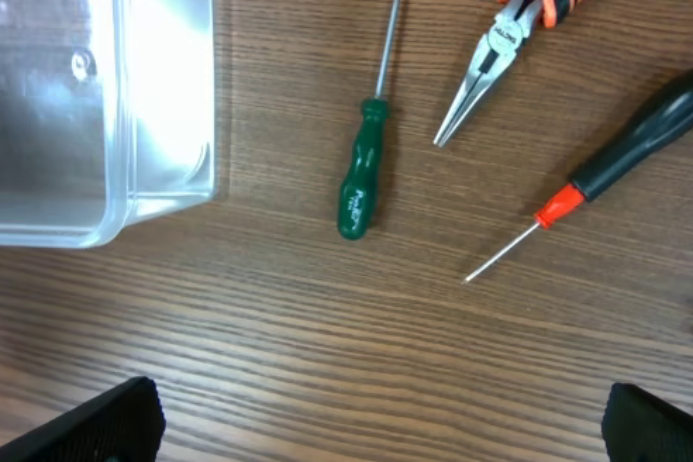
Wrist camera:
Query: If I poke the left side of the screwdriver at column 682, row 103, as seen in the image, does it move closer to the pliers at column 547, row 3?
Result: no
Query: Rotate the picture so its right edge becomes the top. Is the pliers at column 547, row 3 now below or above the screwdriver at column 682, row 103?
Result: below
